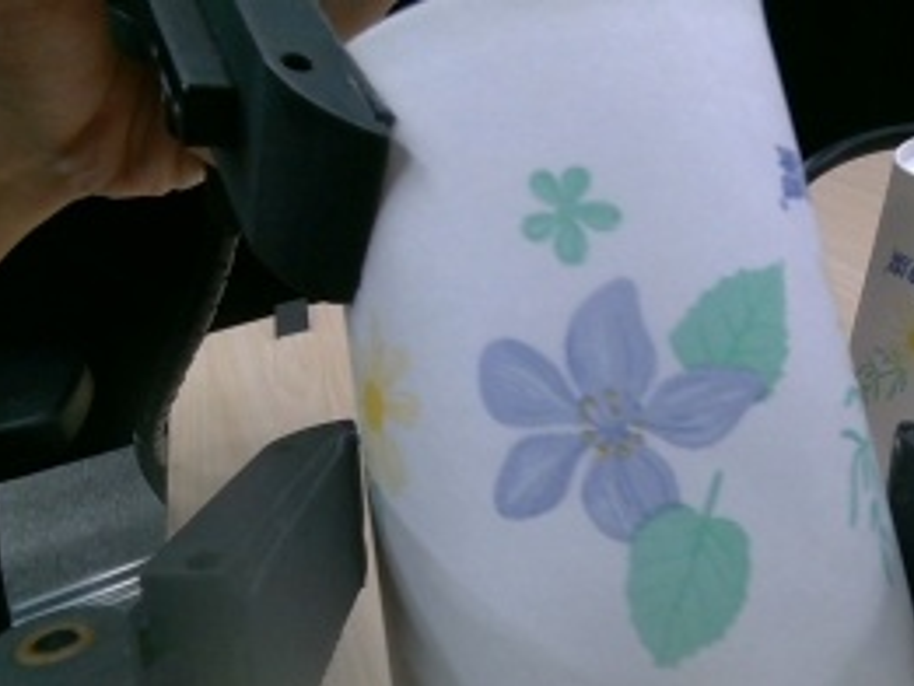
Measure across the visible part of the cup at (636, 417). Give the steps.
Physical size ≈ 5.1 cm
Opposite edges: (366, 443), (854, 397)
Size in pixels = sqrt((854 - 366)^2 + (443 - 397)^2) = 490 px
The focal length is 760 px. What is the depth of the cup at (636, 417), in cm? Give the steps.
Distance from the camera = focal length * physical size / size in pixels = 760 * 5.1 / 490 = 7.9 cm
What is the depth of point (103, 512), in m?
1.404
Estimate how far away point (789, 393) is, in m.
0.075
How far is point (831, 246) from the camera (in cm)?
47.2
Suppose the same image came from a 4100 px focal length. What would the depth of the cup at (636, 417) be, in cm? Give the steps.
Distance from the camera = focal length * physical size / size in pixels = 4100 * 5.1 / 490 = 42.7 cm
